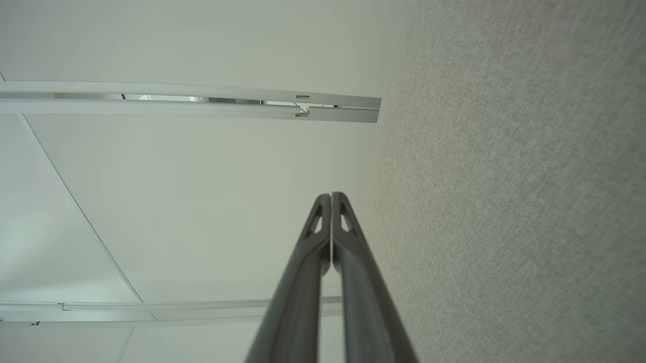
Which has the larger distance to the camera, the point at <143, 40> or the point at <178, 122>? Answer in a sentence. Answer: The point at <178, 122> is the more distant one.
Which has the larger distance to the camera, the point at <174, 310> or the point at <420, 24>? Answer in a sentence. Answer: The point at <174, 310> is the more distant one.
Which has the larger distance to the camera, the point at <441, 159> or the point at <533, 146>? Answer in a sentence. Answer: The point at <441, 159> is the more distant one.
I'm wondering how far the point at <420, 24> is from the point at <178, 122>. Answer in a sentence. Answer: My estimate is 26.7 inches.
How far are the point at <521, 152> and the point at <533, 146> from each other? Tell me briefly. Answer: About 0.3 inches, straight-line.
dist the point at <441, 159> to the point at <174, 310>? Answer in a sentence. Answer: They're about 58.4 inches apart.
Find the depth of the point at <521, 152>. Answer in a sentence. Answer: The camera is 5.6 inches from the point at <521, 152>.
